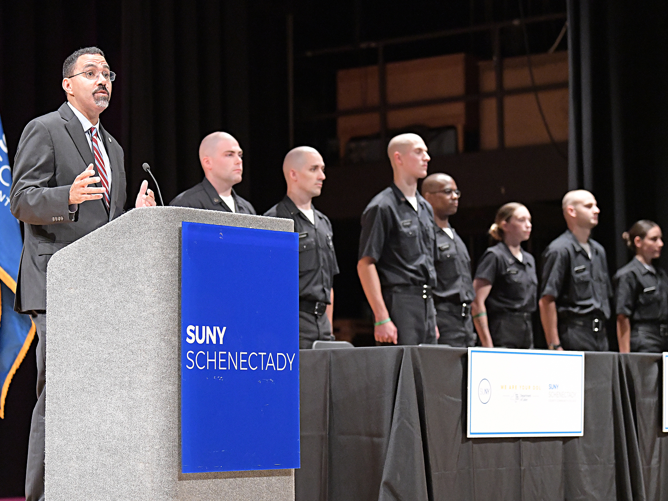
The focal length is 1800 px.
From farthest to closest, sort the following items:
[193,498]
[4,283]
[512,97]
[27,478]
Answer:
[512,97] → [4,283] → [27,478] → [193,498]

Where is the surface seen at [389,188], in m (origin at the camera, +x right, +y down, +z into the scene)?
(0.24, -0.27, 7.81)

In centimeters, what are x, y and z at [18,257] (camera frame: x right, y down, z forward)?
(-129, 3, 737)

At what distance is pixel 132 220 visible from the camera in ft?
9.38

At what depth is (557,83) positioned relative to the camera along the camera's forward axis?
16647 mm

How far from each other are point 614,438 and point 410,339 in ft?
5.77

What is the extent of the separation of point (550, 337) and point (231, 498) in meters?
6.42

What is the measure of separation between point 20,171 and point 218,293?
55.1 inches

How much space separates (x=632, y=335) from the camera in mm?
9935

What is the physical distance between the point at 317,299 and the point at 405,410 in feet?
8.80

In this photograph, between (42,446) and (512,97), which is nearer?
(42,446)

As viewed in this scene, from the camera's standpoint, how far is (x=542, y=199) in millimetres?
15537

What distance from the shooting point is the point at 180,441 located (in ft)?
8.98

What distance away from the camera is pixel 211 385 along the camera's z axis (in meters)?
2.79

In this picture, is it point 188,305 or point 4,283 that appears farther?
point 4,283

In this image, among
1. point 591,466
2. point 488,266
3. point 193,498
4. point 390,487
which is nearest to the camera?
point 193,498

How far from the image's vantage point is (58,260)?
3.39 meters

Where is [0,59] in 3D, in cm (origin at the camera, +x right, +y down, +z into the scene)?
(-163, -94, 880)

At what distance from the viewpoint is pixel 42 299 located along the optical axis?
13.3 ft

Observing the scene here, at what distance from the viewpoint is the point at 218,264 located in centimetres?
286

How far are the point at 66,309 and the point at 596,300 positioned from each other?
629cm

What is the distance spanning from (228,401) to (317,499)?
2.04m

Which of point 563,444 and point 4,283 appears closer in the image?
point 563,444
